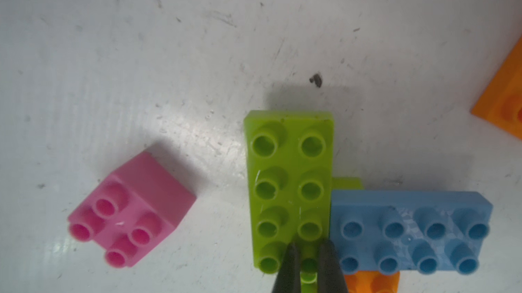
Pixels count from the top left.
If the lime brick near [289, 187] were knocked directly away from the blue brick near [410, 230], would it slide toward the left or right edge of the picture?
left
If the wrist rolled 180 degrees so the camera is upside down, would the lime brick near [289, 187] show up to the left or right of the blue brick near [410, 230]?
right
